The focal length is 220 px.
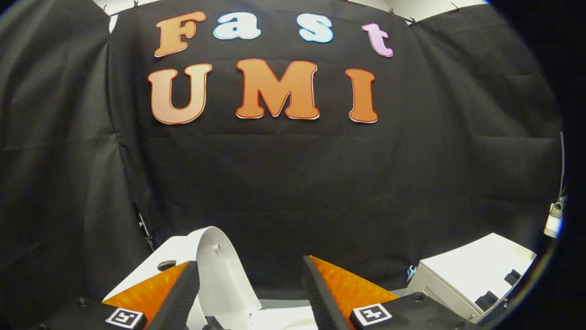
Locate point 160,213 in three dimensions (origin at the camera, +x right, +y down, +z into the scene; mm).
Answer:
(-702, 298, 991)

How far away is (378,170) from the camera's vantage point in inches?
44.83

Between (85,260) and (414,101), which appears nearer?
(85,260)

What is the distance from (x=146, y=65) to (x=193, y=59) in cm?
27.3

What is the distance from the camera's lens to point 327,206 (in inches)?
43.27

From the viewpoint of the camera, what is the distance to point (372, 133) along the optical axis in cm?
113.0

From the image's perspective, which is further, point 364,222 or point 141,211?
point 364,222

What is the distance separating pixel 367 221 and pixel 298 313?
72.7 centimetres

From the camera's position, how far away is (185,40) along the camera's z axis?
901 millimetres

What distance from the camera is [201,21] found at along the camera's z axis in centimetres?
91.3

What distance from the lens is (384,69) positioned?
1.145 metres

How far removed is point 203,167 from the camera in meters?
0.987

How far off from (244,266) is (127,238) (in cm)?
66.4

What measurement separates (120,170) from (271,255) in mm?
946

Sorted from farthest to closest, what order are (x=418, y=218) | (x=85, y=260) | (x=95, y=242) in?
(x=418, y=218) > (x=95, y=242) > (x=85, y=260)

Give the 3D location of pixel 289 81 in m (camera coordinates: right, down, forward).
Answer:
(0.000, -0.475, 1.023)

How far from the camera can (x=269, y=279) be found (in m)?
1.117
